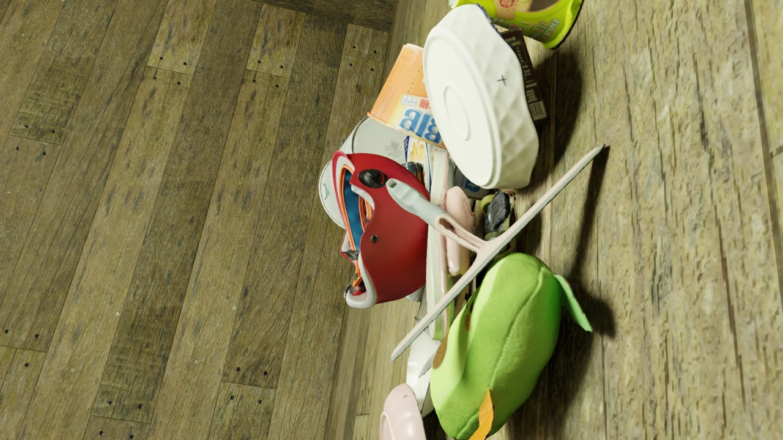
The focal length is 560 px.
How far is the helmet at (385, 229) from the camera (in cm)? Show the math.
Edge pixels: (376, 154), (392, 301)
True size across the view ≈ 21.6 cm
Size in pixels = √((392 - 376)² + (301 - 154)²) = 148 px
Depth = focal length × true size / size in pixels = 560 × 21.6 / 148 = 81.7 cm
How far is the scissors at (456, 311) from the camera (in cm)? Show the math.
Edge pixels: (463, 290), (421, 377)
True size across the view ≈ 12.1 cm
Size in pixels = √((463 - 421)² + (377 - 290)²) = 97 px
Depth = focal length × true size / size in pixels = 560 × 12.1 / 97 = 69.9 cm
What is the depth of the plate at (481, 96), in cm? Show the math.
Edge pixels: (456, 6), (501, 189)
True size across the view ≈ 20.4 cm
Size in pixels = √((501 - 456)² + (189 - 6)²) = 188 px
Depth = focal length × true size / size in pixels = 560 × 20.4 / 188 = 60.8 cm
